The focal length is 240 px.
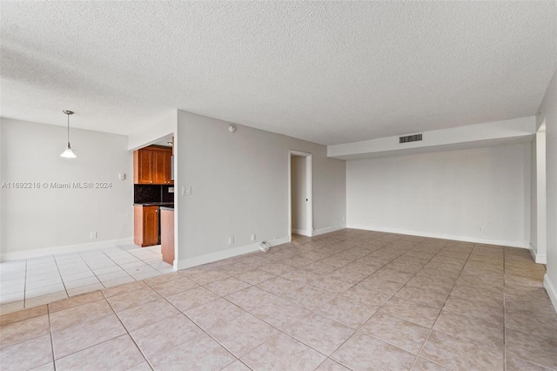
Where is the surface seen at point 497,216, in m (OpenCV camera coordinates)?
(4.83, 0.68, 5.29)

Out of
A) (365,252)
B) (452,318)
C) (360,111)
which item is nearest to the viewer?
(452,318)

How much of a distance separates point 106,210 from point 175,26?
4902 mm

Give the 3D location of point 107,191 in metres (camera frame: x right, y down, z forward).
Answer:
(-3.79, 0.13, 5.31)

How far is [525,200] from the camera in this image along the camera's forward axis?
4.97m

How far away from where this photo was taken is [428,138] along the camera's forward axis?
17.0ft

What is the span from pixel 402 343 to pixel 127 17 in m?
3.26

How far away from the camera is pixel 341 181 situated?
7.55 m

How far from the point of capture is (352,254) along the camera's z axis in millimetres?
4543

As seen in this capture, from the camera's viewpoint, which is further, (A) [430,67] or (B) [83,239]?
(B) [83,239]

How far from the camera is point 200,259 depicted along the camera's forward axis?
3.95 m

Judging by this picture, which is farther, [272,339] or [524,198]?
[524,198]

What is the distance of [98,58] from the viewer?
2.28 m

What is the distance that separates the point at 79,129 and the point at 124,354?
494cm

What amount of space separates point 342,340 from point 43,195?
18.8 ft

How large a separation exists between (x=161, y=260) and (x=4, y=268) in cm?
233

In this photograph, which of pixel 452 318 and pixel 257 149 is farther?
pixel 257 149

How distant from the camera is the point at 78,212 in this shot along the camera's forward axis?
4.92 m

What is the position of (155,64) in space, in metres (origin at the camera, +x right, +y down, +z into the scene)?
(-1.22, -1.21, 2.38)

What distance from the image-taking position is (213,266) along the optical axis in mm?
3844

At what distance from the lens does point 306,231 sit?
6410 mm

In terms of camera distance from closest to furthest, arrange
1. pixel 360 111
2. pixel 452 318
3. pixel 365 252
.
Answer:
pixel 452 318 < pixel 360 111 < pixel 365 252

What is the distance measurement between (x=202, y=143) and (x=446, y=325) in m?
3.90
